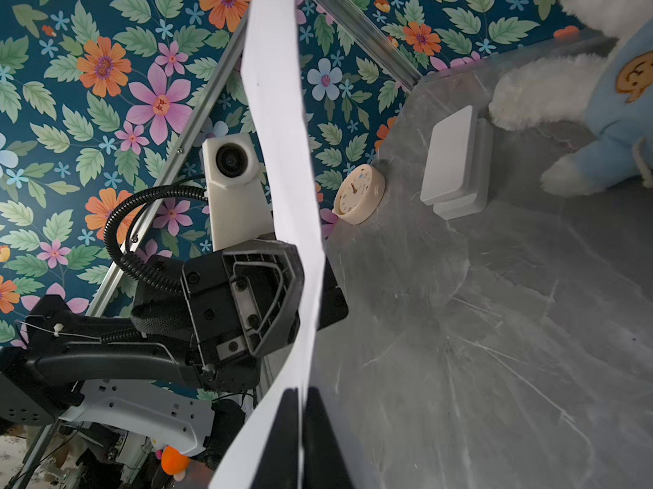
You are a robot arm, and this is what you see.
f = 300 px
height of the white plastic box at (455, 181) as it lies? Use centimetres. I'd say 5.5 cm.
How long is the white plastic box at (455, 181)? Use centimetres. That's around 15.3 cm.
